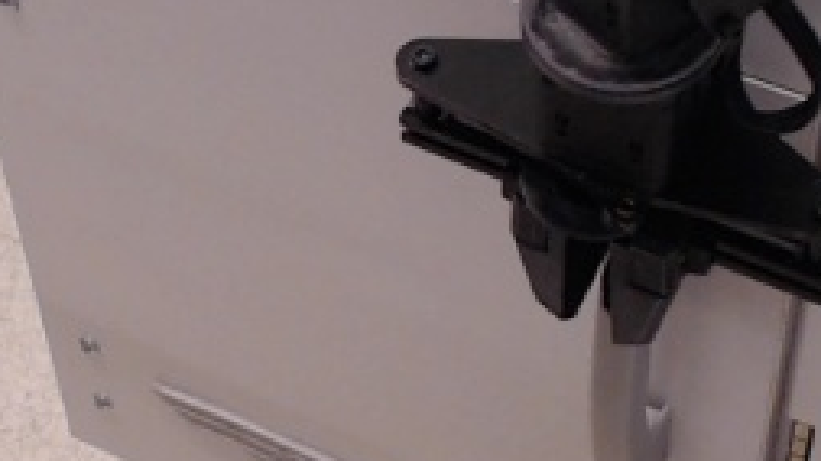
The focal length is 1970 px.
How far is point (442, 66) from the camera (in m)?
0.427
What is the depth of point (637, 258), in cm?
42.1
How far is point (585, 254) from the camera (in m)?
0.459
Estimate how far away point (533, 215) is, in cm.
42.8
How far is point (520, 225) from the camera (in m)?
0.434
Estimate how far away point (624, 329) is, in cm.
45.2
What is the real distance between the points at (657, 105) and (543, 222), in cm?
5.9
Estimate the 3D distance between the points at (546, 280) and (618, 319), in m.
0.018
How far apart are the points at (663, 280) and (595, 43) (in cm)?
7.3
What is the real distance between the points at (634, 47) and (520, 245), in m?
0.092
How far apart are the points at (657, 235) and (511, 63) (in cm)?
4.8
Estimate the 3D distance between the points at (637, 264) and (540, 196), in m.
0.025
